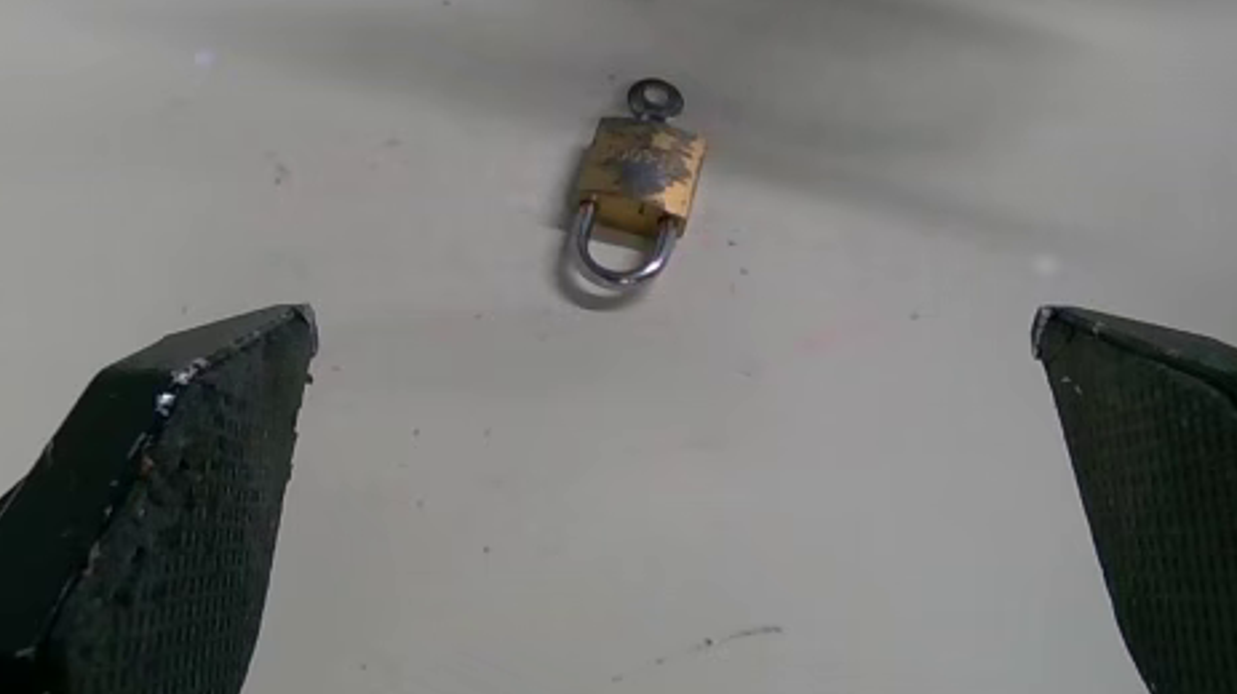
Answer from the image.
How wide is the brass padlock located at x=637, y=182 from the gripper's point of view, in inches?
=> About 0.9 inches, judging by the image.
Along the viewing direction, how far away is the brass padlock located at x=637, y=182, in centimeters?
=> It's roughly 20.3 centimeters from the lens.
